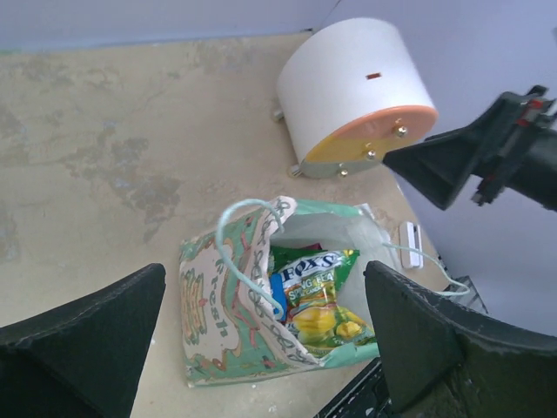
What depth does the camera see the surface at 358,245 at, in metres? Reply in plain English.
The distance between the lens and the surface at 358,245 is 0.438 metres.
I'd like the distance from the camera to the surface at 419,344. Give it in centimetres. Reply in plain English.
Measured from the camera, the surface at 419,344 is 9.3 centimetres away.
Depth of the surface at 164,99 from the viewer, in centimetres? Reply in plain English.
Seen from the camera, the surface at 164,99 lies at a depth of 59.1 centimetres.
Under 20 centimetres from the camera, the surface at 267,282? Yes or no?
no
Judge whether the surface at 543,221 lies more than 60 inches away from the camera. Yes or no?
no
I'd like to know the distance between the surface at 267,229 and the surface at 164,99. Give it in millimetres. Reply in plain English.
The Euclidean distance from the surface at 267,229 to the surface at 164,99 measures 407 millimetres.
